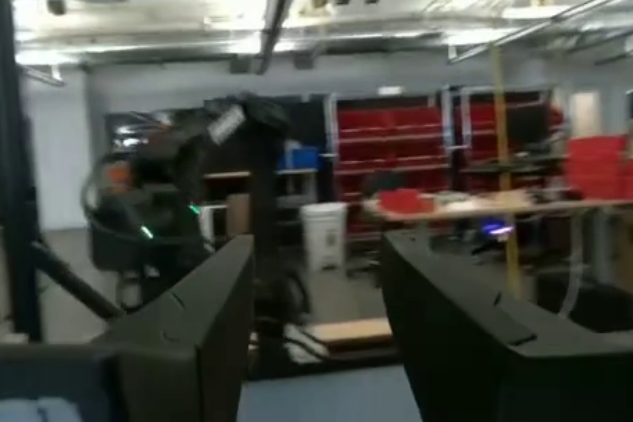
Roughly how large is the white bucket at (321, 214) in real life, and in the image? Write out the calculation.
Real span ≈ 59.8 cm
Edges: (323, 203), (323, 268)
Span in the image = 268 − 203 = 65 px
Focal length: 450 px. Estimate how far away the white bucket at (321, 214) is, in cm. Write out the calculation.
Distance = focal length × real span / span in the image = 450 × 59.8 / 65 = 414.0 cm
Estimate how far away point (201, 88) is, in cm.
487.6
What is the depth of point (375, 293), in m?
3.408
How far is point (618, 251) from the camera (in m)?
3.347
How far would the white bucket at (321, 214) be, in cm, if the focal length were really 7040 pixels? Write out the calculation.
Distance = focal length × real span / span in the image = 7040 × 59.8 / 65 = 6476.8 cm
